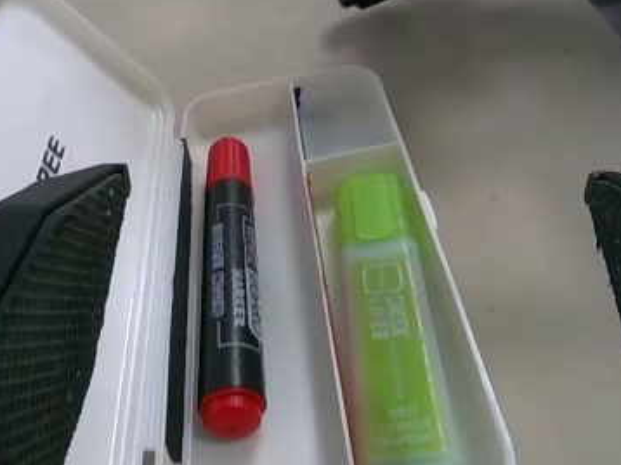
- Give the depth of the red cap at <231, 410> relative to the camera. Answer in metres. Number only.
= 0.182
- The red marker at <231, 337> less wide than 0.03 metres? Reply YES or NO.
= YES
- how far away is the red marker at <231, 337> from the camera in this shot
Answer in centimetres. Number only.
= 19.6
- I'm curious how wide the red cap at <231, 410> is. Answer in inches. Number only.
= 0.6
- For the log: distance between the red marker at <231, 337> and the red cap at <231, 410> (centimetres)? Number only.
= 2.1
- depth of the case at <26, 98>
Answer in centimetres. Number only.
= 22.7
